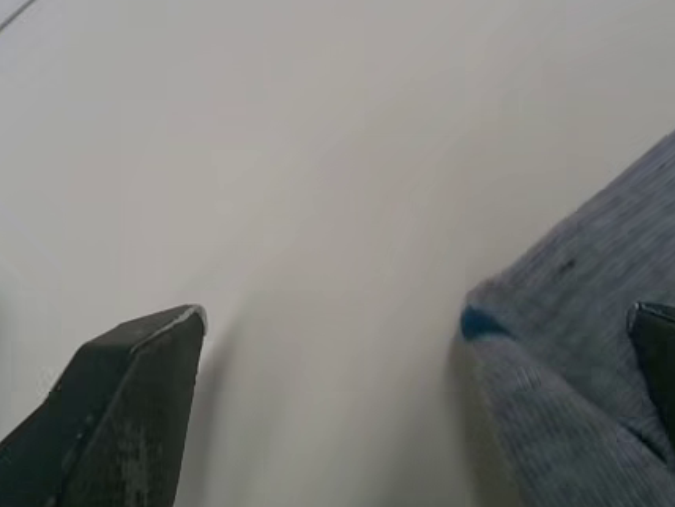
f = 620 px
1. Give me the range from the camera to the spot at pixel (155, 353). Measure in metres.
0.079 metres
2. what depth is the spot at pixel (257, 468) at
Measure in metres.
0.113 metres
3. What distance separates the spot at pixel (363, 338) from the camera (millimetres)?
122 millimetres
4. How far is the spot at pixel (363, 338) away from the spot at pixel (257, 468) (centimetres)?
3.1 centimetres
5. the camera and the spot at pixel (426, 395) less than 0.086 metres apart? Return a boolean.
false
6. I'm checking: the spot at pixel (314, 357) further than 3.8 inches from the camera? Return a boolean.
true
